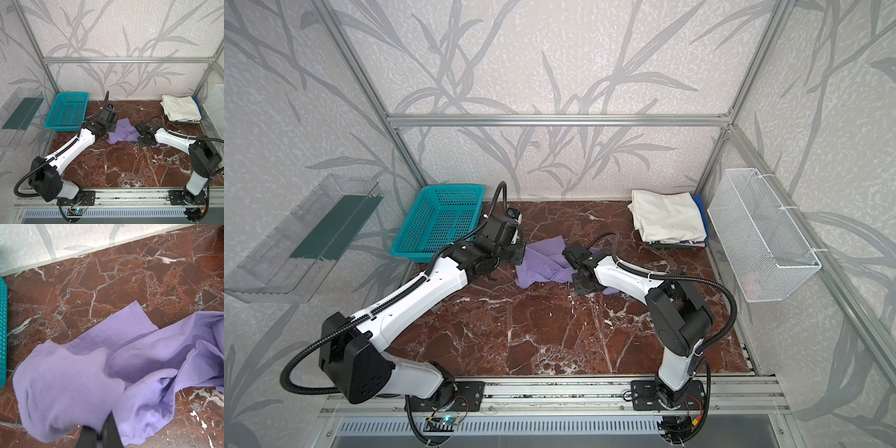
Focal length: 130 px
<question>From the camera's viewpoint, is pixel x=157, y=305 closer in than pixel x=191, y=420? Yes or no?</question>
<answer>No</answer>
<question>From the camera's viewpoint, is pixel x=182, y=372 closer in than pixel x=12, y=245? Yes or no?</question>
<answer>Yes</answer>
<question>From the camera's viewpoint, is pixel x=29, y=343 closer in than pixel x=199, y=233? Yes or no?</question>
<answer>Yes</answer>
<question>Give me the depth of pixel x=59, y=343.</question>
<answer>12.4 in</answer>
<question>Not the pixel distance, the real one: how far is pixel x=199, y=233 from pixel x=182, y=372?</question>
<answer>16.3 in</answer>
